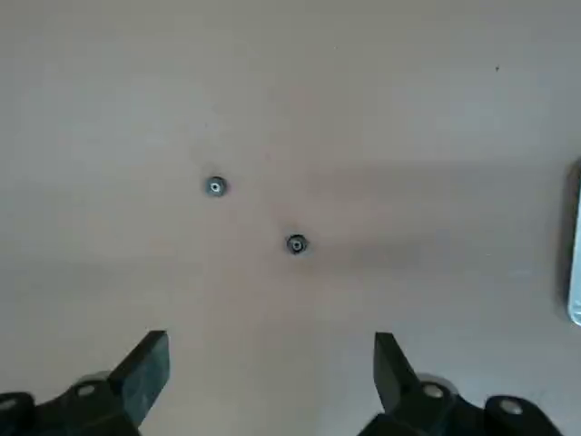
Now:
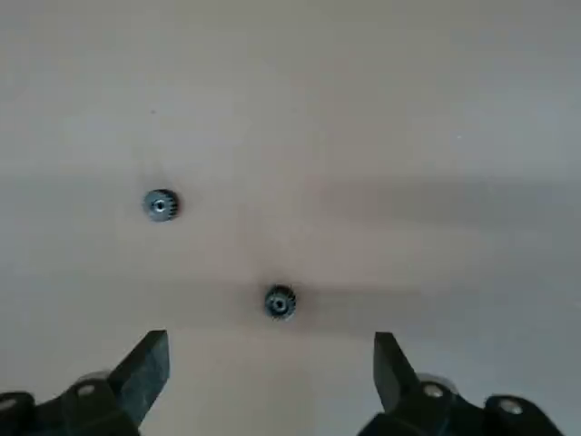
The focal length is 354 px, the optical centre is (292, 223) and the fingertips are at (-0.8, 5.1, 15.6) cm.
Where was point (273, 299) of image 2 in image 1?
[292, 242]
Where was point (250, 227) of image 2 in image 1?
[275, 197]
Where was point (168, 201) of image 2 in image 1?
[221, 184]
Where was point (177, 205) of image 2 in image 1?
[225, 186]
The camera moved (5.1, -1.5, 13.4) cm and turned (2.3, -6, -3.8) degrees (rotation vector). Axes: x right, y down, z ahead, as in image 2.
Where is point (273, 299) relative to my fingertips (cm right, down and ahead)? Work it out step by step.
In image 1: (292, 242)
Lens distortion: small
Corrected for the turn = (292, 242) rotated by (-2.3, 6, 3.8) degrees = (327, 258)
Shift in x = 327 - 273 = 54 px
Pixels from centre = 327 - 292 = 35 px
Depth = (focal length * move right - pixels from centre * move ahead) / shift = (354 * 5.1 - 35 * 13.4) / 54 = (1805.4 - 469) / 54 = 1336.4 / 54 = 24.7 cm
Right of the camera = (x - centre x) * depth / focal length = (273 - 292) * 24.7 / 354 = -1.3 cm
Down from the camera = (y - centre y) * depth / focal length = (299 - 223) * 24.7 / 354 = 5.3 cm
Offset = (right, down, depth) - fingertips = (-1.3, 5.3, 24.7) - (-0.8, 5.1, 15.6) = (-0.5, 0.2, 9.1) cm
Between the fingers? no
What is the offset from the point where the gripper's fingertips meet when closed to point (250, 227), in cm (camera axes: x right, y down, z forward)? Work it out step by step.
In image 1: (275, 197)
Lens distortion: small
Corrected for the turn = (275, 197) rotated by (-2.3, 6, 3.8) degrees = (313, 211)
Shift in x = 313 - 250 = 63 px
Pixels from centre = 313 - 292 = 21 px
Depth = (focal length * move right - pixels from centre * move ahead) / shift = (354 * 5.1 - 21 * 13.4) / 63 = (1805.4 - 281.4) / 63 = 1524 / 63 = 24.2 cm
Right of the camera = (x - centre x) * depth / focal length = (250 - 292) * 24.2 / 354 = -2.9 cm
Down from the camera = (y - centre y) * depth / focal length = (227 - 223) * 24.2 / 354 = 0.3 cm
Offset = (right, down, depth) - fingertips = (-2.9, 0.3, 24.2) - (-0.8, 5.1, 15.6) = (-2.1, -4.8, 8.6) cm
Between the fingers? no
